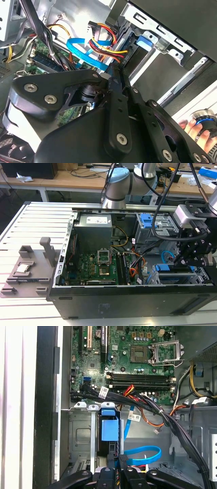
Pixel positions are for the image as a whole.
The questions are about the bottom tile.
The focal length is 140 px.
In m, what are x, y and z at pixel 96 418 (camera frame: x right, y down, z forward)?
(-0.014, 0.013, 0.173)

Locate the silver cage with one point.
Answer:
(79,438)

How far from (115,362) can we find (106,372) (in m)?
0.039

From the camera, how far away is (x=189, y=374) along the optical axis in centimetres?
30.6

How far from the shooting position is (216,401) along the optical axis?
30.3cm

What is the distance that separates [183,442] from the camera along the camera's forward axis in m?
0.212

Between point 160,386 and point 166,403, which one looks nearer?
point 160,386

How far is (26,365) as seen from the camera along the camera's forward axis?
318 millimetres

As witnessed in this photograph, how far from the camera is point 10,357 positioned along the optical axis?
0.315m

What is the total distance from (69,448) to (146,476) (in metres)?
0.239

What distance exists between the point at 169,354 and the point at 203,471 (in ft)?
0.842

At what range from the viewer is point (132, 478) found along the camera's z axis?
9.8cm

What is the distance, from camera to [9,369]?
314mm

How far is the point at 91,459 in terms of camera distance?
0.168 metres

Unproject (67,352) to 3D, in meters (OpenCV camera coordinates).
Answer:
(-0.080, -0.111, 0.265)

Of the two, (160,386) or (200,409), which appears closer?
(200,409)

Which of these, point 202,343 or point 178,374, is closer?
point 202,343

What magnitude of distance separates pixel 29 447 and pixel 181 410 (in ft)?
1.157
